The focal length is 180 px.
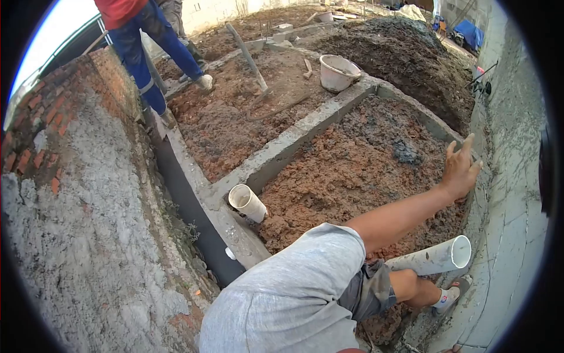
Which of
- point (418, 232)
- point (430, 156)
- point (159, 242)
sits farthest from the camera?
point (159, 242)

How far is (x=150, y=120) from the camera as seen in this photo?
2222 millimetres

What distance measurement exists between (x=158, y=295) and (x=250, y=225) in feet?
1.957

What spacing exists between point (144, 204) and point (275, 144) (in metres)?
0.993

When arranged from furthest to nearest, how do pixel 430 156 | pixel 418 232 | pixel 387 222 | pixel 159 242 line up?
pixel 159 242
pixel 430 156
pixel 418 232
pixel 387 222

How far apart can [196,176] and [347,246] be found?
0.831 metres

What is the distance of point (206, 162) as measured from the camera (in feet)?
2.919

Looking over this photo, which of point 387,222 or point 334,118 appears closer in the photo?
point 387,222

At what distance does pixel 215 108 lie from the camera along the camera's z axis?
3.557 feet

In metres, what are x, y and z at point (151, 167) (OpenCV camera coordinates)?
(-1.168, -0.042, 1.382)

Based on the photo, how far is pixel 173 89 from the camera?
151.0cm

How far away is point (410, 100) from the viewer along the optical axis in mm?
951

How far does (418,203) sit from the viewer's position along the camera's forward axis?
0.797 ft

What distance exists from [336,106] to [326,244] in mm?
931

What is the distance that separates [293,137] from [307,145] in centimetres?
11.2

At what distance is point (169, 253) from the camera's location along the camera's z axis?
34.26 inches

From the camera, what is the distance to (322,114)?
38.04 inches

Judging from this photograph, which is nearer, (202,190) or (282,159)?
(202,190)

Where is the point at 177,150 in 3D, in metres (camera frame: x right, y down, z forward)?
(-0.614, -0.135, 0.991)

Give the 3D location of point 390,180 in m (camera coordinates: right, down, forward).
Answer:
(0.581, 0.043, 0.796)

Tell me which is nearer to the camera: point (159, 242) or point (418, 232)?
point (418, 232)

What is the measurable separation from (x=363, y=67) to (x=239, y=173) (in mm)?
2355

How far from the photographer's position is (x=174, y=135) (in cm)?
108.0
